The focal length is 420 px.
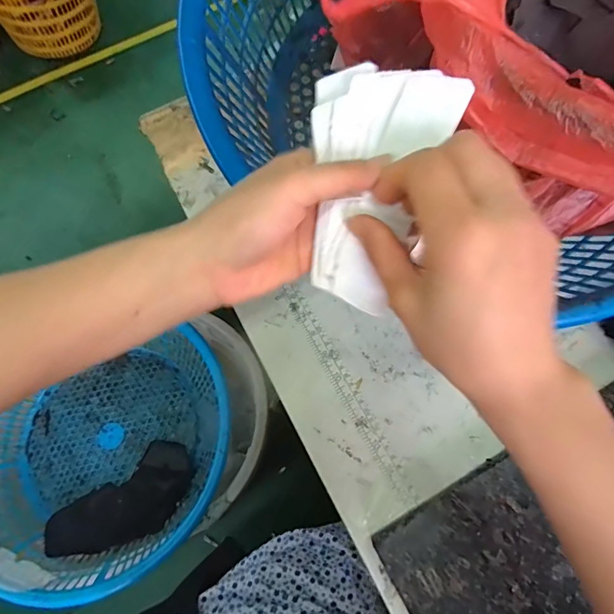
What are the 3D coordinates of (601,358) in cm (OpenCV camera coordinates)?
(30.0, 5.2, 42.7)

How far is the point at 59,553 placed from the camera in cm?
77.0

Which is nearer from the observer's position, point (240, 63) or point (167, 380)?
point (240, 63)

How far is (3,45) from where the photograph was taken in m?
1.755

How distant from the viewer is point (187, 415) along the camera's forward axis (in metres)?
0.896

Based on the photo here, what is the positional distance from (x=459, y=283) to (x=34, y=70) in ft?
7.246

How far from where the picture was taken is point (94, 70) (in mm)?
1706

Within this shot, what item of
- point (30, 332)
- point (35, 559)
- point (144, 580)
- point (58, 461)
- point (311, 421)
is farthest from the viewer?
point (144, 580)

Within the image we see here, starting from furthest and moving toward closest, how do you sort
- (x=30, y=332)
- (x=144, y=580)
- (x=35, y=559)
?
(x=144, y=580) → (x=35, y=559) → (x=30, y=332)

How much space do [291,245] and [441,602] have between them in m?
0.309

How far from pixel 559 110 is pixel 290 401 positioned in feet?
1.074

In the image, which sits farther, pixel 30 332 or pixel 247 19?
pixel 247 19

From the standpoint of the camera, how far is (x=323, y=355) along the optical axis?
1.457ft

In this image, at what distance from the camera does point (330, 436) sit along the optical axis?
414 millimetres

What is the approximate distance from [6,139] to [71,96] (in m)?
0.304

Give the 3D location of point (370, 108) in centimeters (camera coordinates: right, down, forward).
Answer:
(3.6, -11.1, 23.5)

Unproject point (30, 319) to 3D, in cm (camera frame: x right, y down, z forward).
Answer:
(-15.4, 0.7, 23.4)

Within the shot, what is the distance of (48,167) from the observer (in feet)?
5.142

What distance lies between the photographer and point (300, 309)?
18.32 inches

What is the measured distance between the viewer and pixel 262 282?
256mm

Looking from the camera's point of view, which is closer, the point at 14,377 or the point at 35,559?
the point at 14,377

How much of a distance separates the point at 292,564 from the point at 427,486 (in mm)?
199

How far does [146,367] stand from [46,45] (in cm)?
154.7
